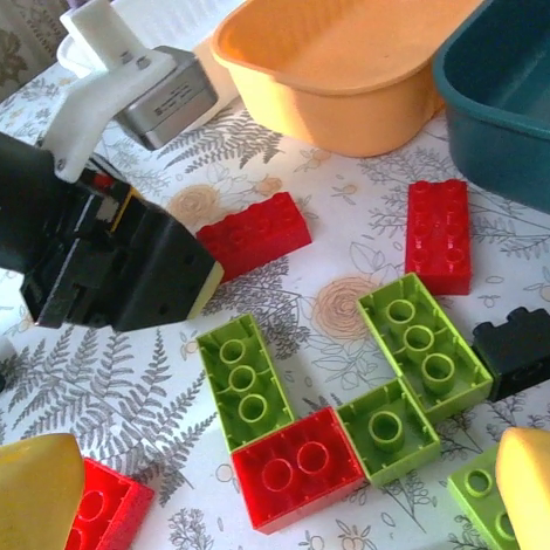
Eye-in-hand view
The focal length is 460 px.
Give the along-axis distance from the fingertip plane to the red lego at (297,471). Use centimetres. 6.6 centimetres
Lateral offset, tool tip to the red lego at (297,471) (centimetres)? 0.5 centimetres right
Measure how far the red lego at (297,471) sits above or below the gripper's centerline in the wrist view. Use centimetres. 7.7 centimetres down
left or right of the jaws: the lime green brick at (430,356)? right
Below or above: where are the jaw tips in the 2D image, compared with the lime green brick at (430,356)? below
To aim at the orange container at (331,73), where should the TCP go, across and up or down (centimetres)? 4.0 centimetres right and 6.8 centimetres up
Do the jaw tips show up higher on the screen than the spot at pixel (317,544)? yes
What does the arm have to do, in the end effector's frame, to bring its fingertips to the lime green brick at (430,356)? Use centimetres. 6.2 centimetres right, 4.1 centimetres down and 9.4 centimetres forward
